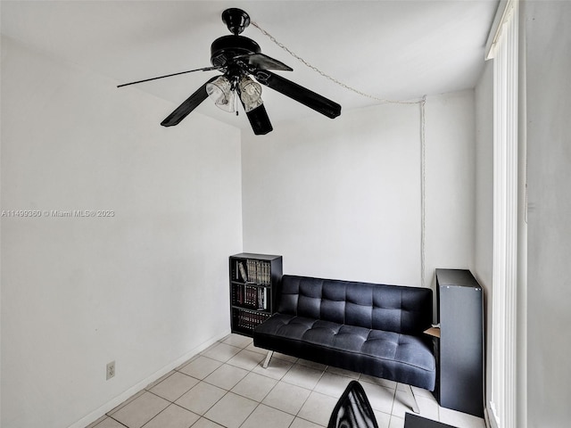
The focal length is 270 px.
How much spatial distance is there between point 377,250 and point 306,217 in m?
0.89

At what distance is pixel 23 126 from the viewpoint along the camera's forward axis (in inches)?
65.7

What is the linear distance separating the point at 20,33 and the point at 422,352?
342 cm

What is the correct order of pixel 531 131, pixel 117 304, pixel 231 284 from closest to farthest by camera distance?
pixel 531 131 < pixel 117 304 < pixel 231 284

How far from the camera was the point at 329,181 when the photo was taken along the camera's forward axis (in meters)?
3.05

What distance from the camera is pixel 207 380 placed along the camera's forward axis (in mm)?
2453

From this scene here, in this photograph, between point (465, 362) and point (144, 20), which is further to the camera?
point (465, 362)

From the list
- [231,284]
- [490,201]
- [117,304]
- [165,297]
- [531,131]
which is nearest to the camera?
[531,131]

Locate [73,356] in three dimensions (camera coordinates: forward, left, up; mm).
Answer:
(1899, 1504, -1010)

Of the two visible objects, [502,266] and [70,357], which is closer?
[502,266]

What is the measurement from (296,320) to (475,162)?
225 centimetres

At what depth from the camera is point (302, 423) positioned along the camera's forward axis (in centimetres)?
193

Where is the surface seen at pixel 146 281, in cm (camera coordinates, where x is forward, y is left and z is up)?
(243, 126, -61)

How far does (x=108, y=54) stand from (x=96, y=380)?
92.6 inches

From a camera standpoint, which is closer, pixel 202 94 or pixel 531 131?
pixel 531 131

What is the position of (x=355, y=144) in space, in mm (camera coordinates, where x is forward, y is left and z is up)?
(2908, -761, 761)

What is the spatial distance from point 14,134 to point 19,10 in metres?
0.68

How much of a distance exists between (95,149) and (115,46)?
764mm

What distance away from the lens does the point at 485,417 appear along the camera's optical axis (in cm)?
194

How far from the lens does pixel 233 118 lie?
124 inches

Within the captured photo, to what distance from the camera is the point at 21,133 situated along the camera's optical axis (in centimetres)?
166

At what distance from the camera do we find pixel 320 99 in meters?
1.37

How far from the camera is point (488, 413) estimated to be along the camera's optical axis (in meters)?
1.89
